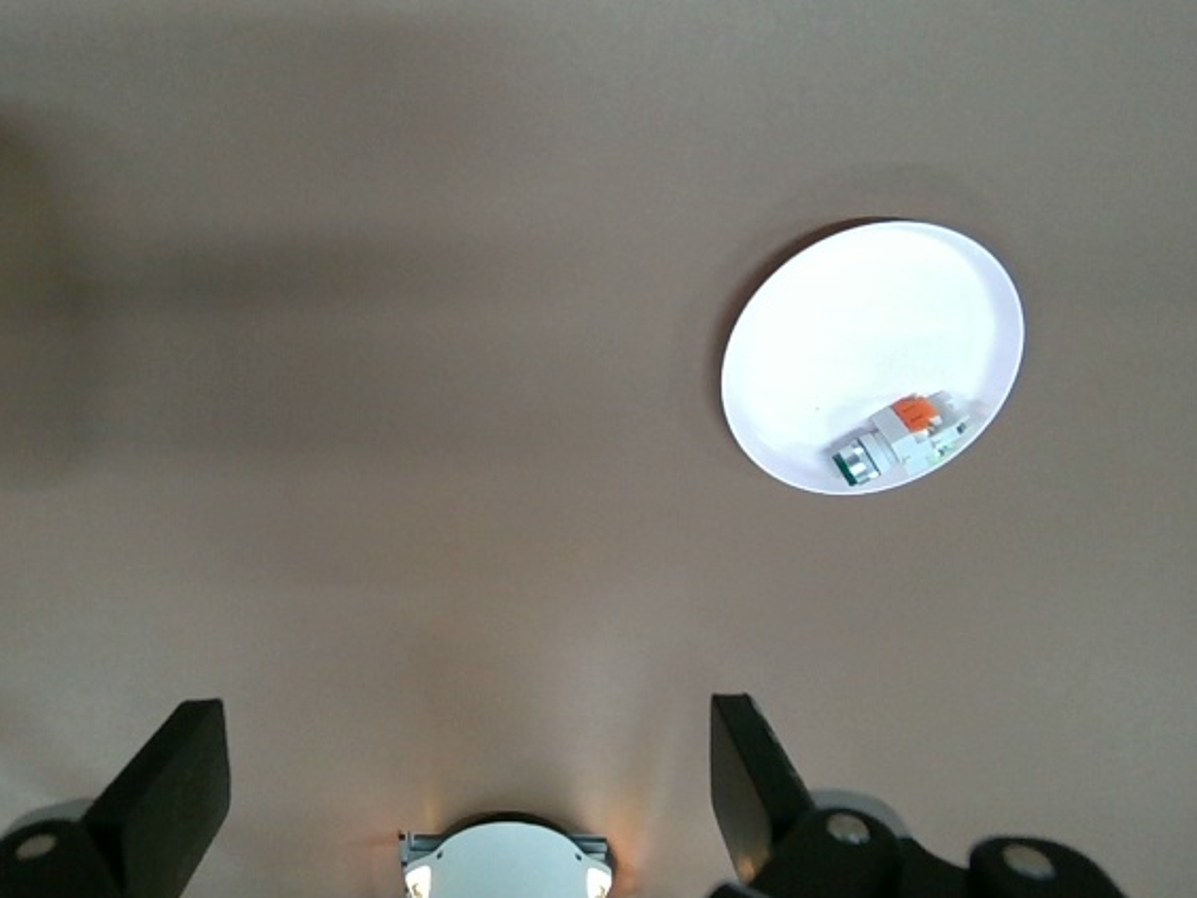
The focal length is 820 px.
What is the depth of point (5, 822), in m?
0.727
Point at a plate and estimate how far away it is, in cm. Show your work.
Pixel: (883, 313)
Endpoints: (730, 429), (1013, 288)
Span in pixels = sqrt((1013 - 730)^2 + (429 - 288)^2) = 316 px
True span ≈ 18.8 cm
Depth = focal length * true span / span in pixels = 820 * 18.8 / 316 = 48.8 cm
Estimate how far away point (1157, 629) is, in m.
0.632
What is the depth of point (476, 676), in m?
0.648
